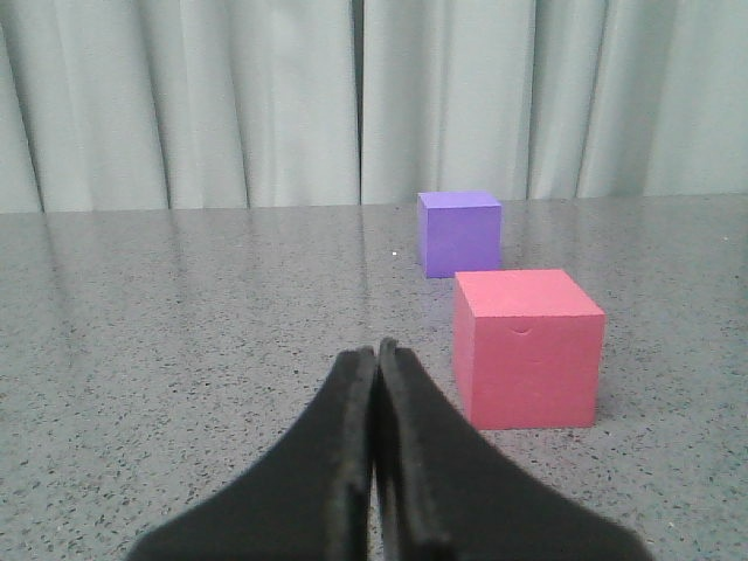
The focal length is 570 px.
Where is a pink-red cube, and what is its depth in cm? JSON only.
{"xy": [528, 327], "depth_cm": 25.7}
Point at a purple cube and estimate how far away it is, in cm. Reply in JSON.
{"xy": [458, 222], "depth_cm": 45.6}
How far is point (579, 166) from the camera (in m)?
0.725
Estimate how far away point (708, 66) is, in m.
0.696
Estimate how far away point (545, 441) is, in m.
0.266
